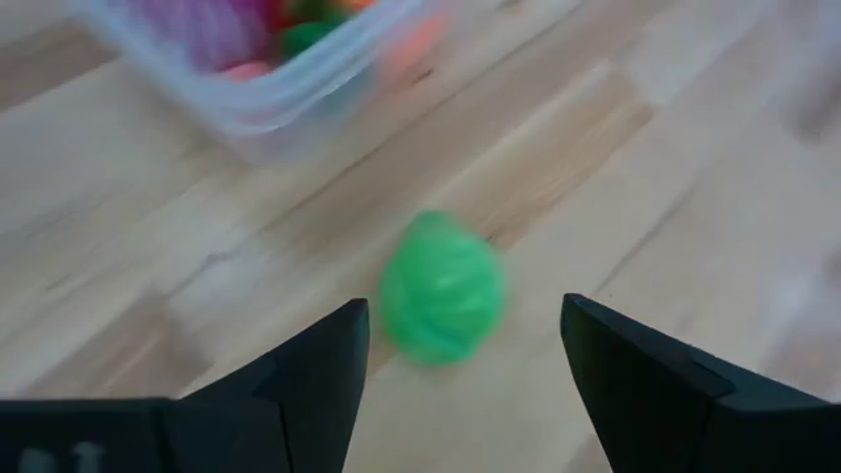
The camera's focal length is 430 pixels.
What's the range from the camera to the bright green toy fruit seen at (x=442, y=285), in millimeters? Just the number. 151
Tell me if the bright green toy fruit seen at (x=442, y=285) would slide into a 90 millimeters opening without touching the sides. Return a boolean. True
